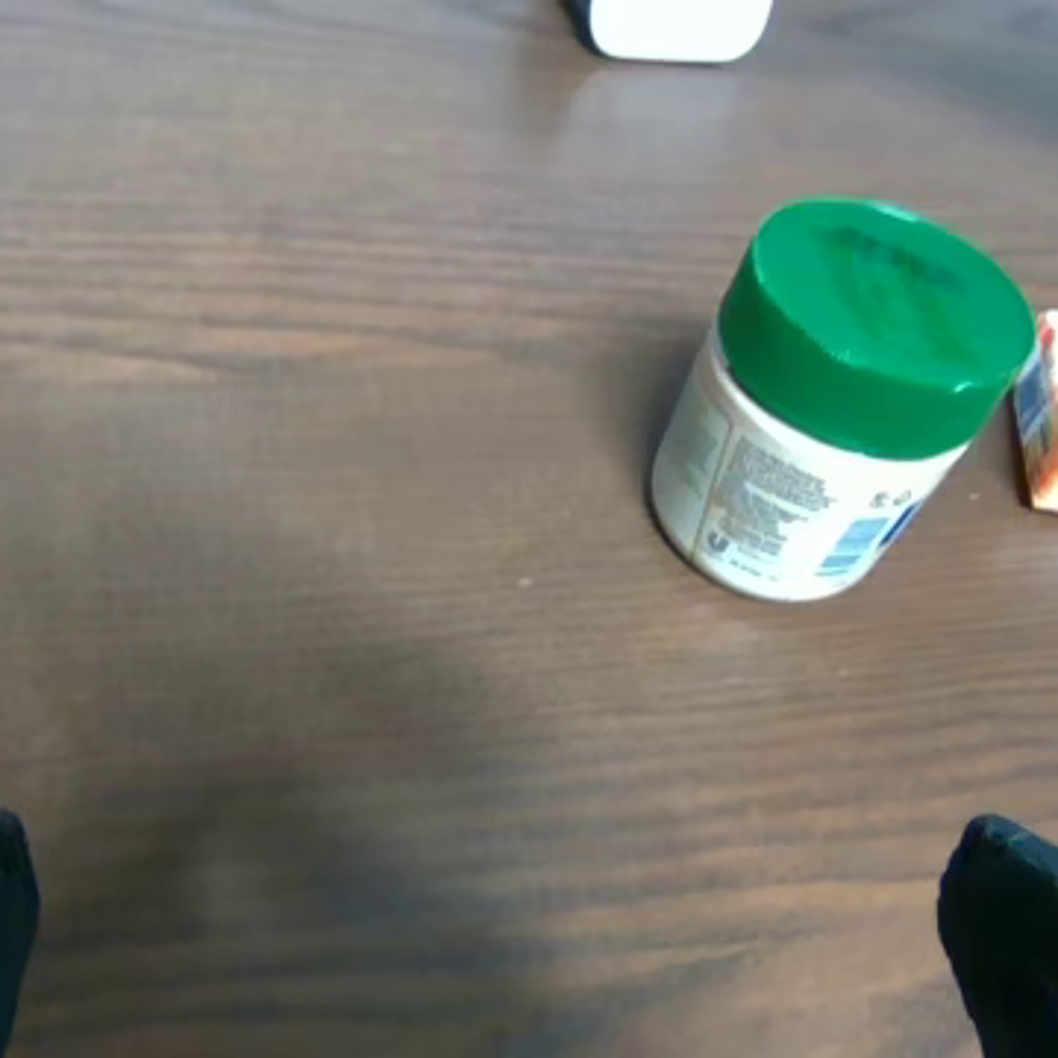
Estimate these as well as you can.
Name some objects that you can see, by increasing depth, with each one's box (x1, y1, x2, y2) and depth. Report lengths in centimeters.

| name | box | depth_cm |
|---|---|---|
| white jar with green lid | [649, 200, 1034, 600] | 19.6 |
| white plastic object | [649, 326, 967, 602] | 22.9 |

